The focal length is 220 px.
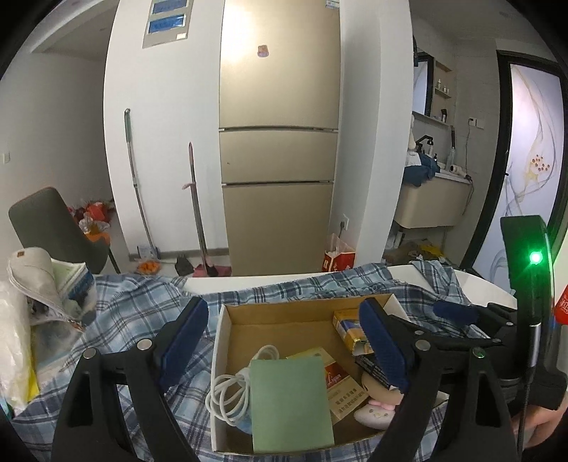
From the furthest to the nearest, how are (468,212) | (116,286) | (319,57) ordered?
(468,212)
(319,57)
(116,286)

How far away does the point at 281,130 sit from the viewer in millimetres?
841

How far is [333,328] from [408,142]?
1.20 meters

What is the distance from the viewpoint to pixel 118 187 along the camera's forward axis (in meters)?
1.24

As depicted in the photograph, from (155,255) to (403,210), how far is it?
187.2 centimetres

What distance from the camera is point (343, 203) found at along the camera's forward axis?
4.861 ft

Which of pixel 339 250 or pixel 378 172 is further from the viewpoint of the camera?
pixel 339 250

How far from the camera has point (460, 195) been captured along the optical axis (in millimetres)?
1234

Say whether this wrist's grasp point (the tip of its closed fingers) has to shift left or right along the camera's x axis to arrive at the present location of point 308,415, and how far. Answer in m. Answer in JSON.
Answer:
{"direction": "right", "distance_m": 0.022}

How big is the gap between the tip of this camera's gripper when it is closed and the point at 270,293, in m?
0.21

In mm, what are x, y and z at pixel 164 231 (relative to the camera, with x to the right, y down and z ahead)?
(-913, -66, 1493)

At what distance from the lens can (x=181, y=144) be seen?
1212mm

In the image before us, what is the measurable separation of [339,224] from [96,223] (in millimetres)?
2600

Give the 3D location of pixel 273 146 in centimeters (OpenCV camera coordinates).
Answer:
(-4.3, -39.9, 87.3)

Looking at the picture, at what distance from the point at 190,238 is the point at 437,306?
5.395 feet

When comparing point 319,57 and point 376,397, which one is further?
point 319,57

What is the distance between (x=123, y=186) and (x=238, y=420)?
1.68m

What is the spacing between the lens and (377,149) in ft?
3.36

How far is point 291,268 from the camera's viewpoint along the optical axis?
121.9 centimetres

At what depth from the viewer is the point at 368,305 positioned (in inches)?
3.94

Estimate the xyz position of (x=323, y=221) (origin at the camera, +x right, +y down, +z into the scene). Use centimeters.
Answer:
(20.0, -9.1, 109.9)

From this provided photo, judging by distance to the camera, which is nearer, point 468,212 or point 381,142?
point 381,142

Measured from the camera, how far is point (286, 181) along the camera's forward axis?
96.5cm

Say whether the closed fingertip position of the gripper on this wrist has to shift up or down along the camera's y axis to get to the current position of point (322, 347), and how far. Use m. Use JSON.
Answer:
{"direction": "down", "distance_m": 0.094}

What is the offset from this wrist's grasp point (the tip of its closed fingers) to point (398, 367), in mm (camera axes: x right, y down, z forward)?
(43, 12, -68)

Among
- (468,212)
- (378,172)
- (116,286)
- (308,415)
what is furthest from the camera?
(468,212)

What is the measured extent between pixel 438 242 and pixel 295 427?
7.713 feet
